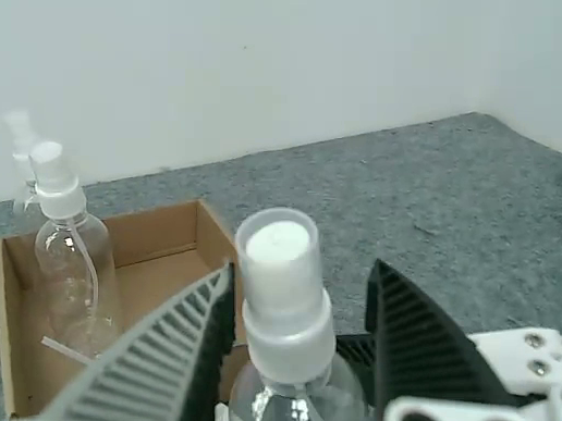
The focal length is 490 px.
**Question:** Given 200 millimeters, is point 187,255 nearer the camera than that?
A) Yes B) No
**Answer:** B

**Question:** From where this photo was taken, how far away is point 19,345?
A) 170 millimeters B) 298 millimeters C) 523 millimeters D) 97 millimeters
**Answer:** B

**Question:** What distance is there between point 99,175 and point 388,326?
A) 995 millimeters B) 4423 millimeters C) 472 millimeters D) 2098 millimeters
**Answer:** C

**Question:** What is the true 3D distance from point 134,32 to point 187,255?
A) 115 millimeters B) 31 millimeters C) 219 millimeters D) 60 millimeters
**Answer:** C

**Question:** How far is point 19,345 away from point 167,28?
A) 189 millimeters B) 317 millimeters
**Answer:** B

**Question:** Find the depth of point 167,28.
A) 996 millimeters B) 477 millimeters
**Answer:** B

